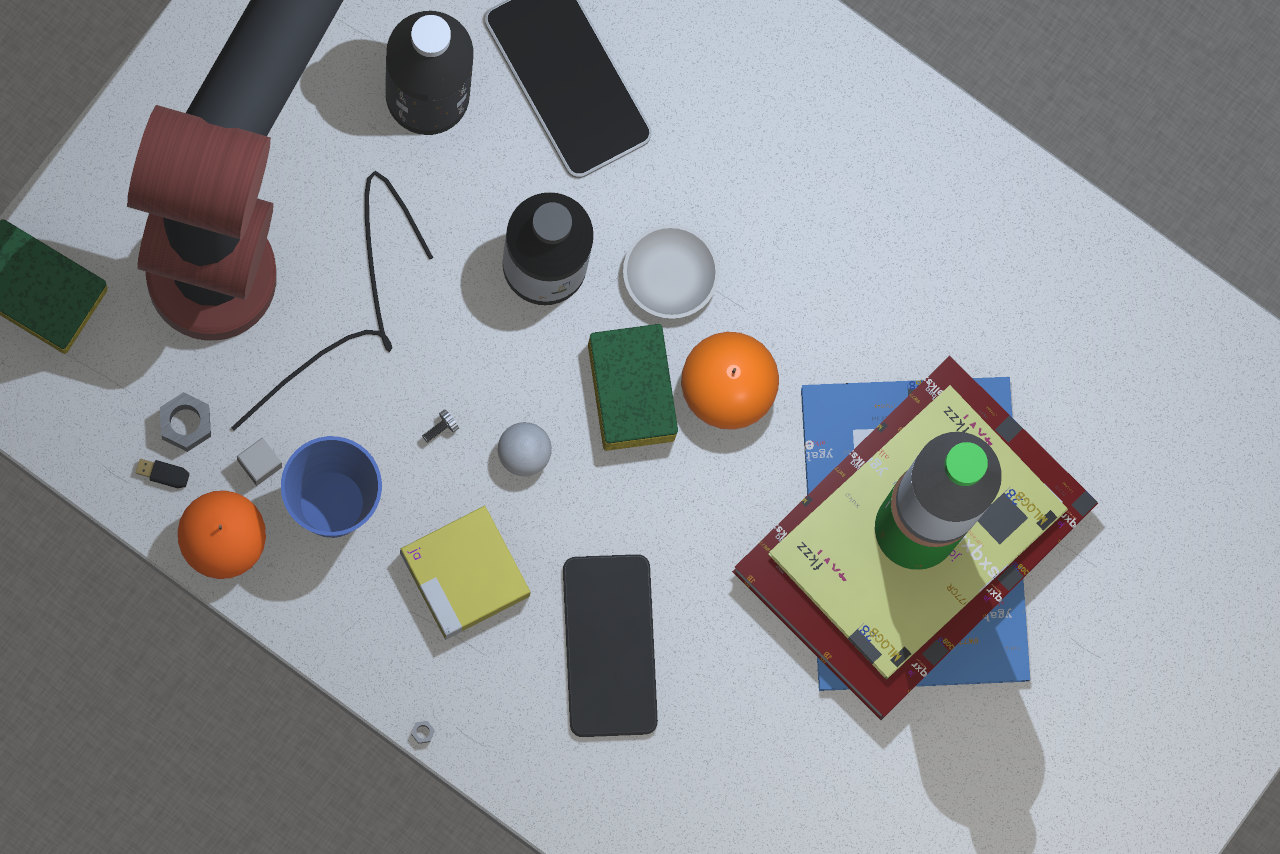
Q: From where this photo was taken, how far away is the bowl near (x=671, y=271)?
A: 12.0 ft.
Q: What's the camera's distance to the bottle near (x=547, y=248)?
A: 11.6 ft.
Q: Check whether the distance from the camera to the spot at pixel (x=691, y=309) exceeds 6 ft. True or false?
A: True.
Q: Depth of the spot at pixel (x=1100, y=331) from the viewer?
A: 12.1 ft.
